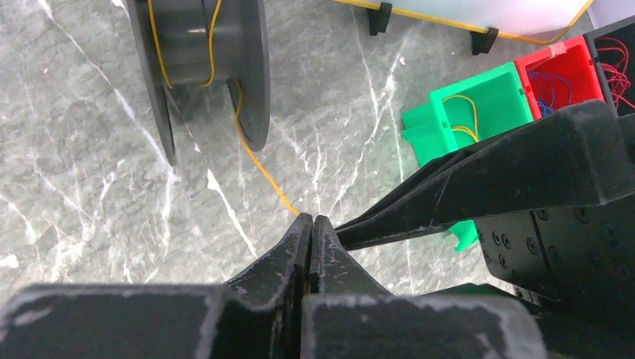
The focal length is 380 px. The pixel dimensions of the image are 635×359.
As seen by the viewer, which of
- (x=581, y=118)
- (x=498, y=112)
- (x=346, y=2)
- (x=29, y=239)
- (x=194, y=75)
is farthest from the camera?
(x=498, y=112)

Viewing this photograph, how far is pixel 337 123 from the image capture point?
1.377ft

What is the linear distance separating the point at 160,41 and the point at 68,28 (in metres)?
0.171

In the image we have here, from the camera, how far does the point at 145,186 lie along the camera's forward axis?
0.359 metres

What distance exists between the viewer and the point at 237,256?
0.380 meters

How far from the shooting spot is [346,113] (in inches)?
16.68

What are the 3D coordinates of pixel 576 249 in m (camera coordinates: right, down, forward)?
(0.079, 0.021, 0.111)

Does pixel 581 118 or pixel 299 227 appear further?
pixel 299 227

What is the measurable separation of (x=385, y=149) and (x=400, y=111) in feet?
0.167

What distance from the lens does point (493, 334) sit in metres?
0.031

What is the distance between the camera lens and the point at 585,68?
44.1 centimetres

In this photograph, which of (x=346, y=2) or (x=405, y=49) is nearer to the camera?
(x=346, y=2)

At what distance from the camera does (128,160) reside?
35.5cm

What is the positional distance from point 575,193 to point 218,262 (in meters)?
0.340

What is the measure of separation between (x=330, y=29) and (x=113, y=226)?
0.303m

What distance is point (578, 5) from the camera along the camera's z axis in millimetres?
452

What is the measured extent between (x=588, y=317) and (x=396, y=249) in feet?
1.057

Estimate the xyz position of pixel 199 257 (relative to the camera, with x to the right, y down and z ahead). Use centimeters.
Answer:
(-11.5, 7.6, 37.0)

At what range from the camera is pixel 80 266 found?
34.0 centimetres

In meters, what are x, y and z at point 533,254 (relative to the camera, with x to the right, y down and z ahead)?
(0.079, 0.028, 0.134)

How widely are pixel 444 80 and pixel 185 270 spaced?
1.218 feet

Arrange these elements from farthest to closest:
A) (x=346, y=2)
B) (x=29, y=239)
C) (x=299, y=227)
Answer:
(x=346, y=2) → (x=29, y=239) → (x=299, y=227)

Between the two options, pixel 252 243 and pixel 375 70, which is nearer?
pixel 252 243
